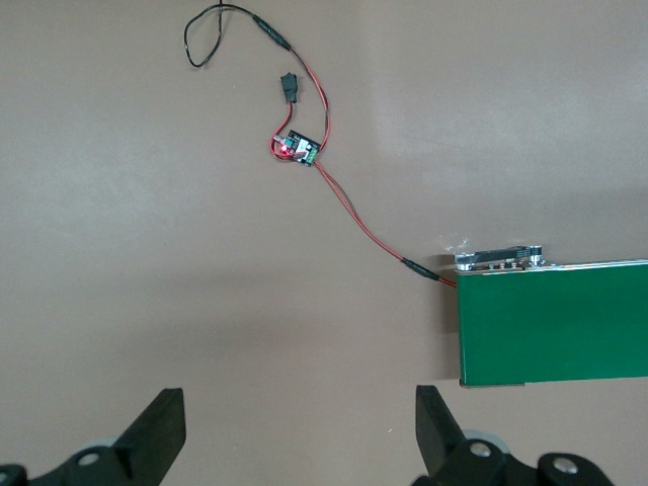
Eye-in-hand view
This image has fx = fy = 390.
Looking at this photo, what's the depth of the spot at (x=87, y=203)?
596 millimeters.
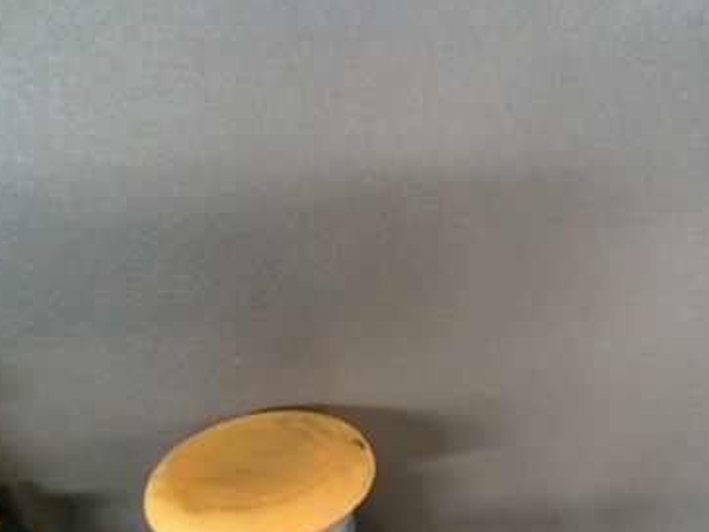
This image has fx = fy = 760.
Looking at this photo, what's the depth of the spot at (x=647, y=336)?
130 millimeters.
